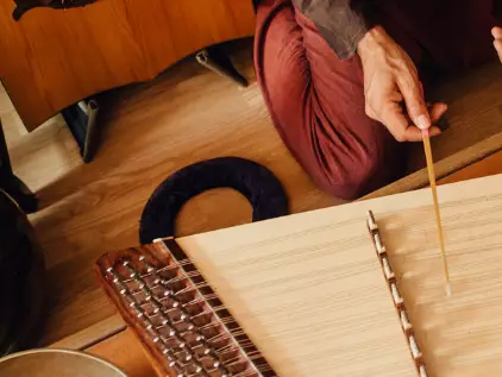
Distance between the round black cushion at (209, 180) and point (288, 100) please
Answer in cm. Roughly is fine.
19 cm
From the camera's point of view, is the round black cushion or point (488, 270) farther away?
The round black cushion
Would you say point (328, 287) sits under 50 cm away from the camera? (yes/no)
No
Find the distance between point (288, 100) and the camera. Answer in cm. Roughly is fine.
157 cm
